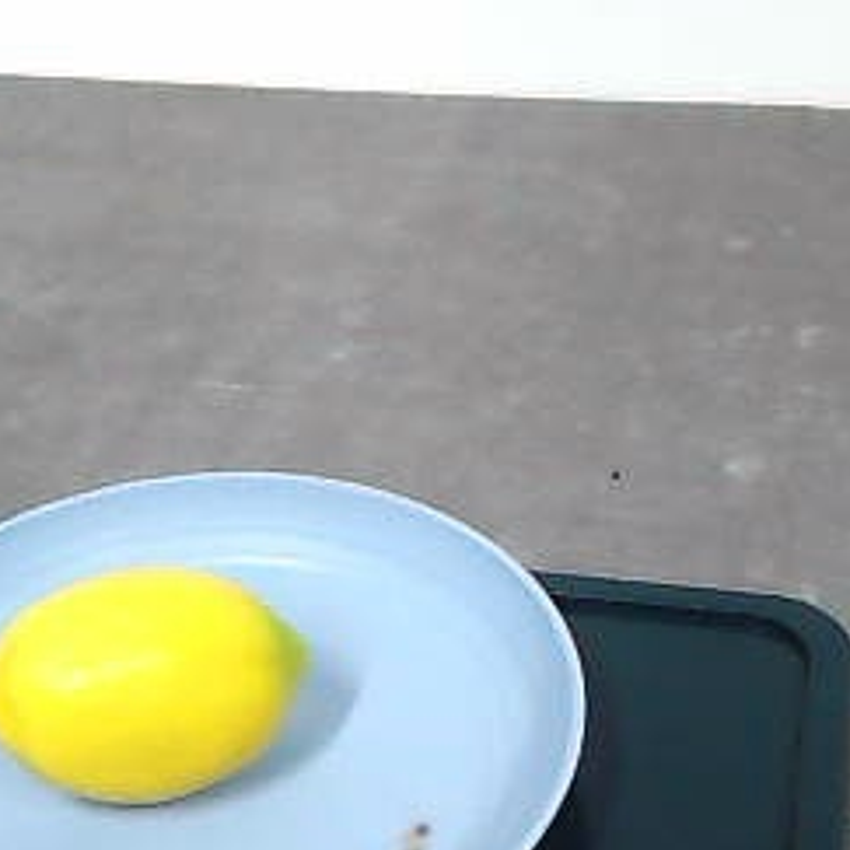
**Question:** A card covers exactly one half of the image, right or left. Which half must it be if the yellow lemon at column 138, row 683 is showing?
**Answer:** right

**Question:** Should a person facing the camera turn left to look at the black tray at column 704, row 820?
**Answer:** yes

